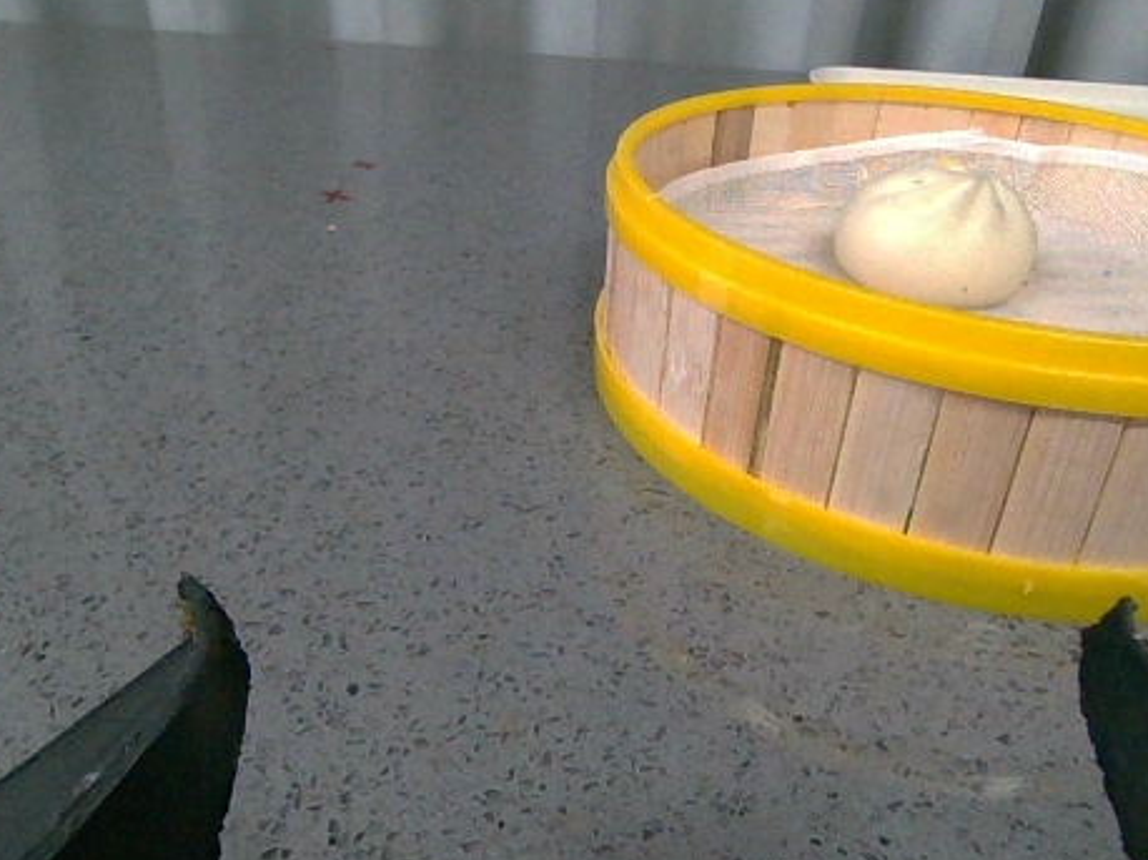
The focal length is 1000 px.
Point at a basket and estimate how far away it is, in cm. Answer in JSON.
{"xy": [968, 457], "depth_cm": 20.7}
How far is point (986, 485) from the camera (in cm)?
20.9
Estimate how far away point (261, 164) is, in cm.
47.8
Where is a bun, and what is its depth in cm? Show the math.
Position in the image: (936, 231)
Edges: (843, 215), (1035, 253)
Span in pixels = sqrt((1035 - 843)^2 + (253 - 215)^2) = 196 px
True span: about 5.8 cm
Distance = focal length * true span / span in pixels = 1000 * 5.8 / 196 = 29.6 cm
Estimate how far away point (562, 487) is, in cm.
25.8
